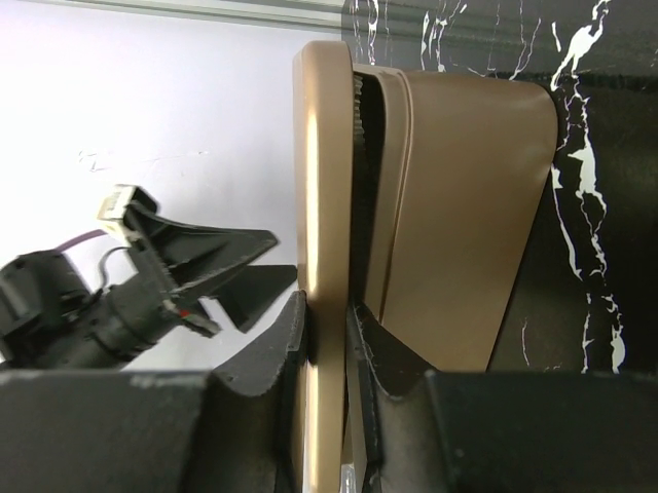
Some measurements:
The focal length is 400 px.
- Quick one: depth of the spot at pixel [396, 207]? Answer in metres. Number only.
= 0.130
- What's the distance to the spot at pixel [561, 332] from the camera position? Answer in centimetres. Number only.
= 13.2
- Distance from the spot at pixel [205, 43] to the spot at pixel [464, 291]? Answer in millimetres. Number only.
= 452
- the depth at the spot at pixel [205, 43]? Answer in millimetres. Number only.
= 465
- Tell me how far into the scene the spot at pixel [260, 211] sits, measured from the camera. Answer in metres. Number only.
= 0.489
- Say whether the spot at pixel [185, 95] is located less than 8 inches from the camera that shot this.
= No.
